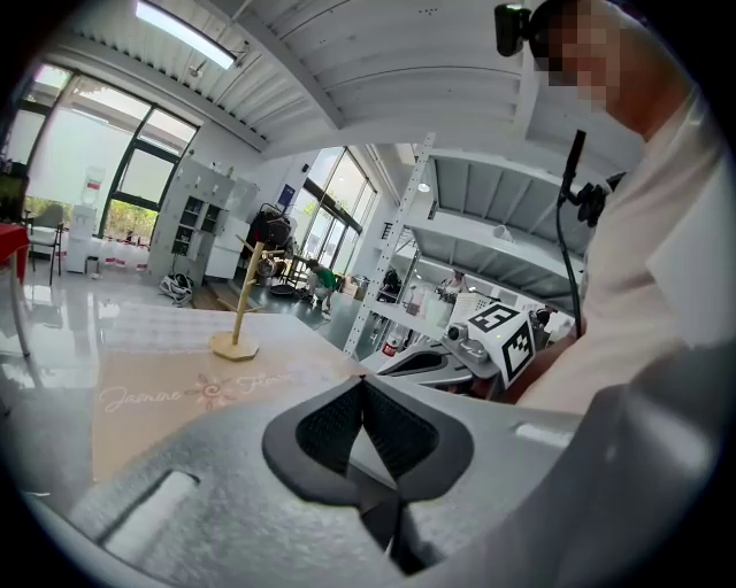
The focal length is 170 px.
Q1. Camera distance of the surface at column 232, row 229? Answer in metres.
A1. The depth is 2.244 m.

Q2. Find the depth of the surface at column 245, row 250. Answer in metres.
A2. I'd say 2.840 m.

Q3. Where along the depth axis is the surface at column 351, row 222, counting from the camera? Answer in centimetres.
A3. Estimated at 578.9 cm.

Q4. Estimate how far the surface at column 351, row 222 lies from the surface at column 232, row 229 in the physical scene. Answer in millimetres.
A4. That's roughly 4134 mm.

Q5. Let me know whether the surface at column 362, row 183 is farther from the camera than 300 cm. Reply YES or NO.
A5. YES

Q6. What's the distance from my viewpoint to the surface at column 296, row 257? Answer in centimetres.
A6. Estimated at 365.6 cm.

